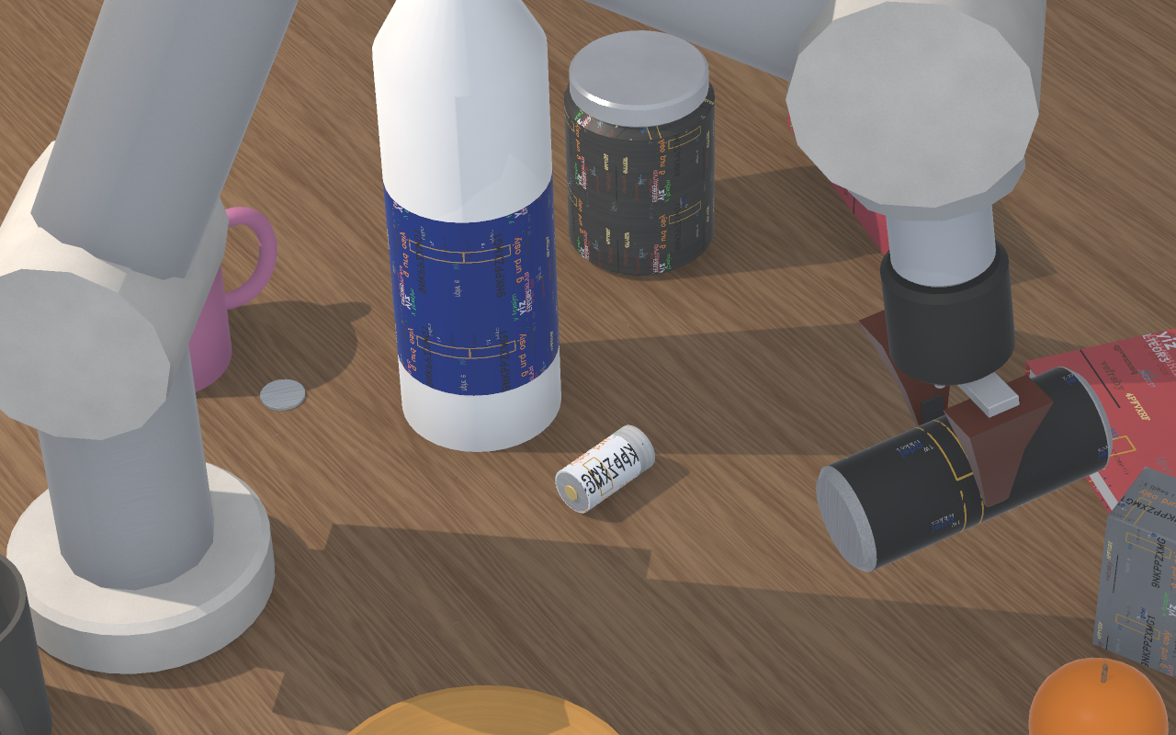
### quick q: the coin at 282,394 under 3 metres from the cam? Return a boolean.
true

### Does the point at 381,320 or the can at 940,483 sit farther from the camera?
the point at 381,320

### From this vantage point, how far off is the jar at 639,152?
roughly 1.67 metres

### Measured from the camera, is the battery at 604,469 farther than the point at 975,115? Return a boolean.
true

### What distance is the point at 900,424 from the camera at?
roughly 1.62 metres

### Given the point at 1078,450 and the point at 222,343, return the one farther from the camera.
the point at 222,343

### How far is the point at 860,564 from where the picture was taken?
roughly 1.38 metres

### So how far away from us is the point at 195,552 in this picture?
roughly 1.50 metres

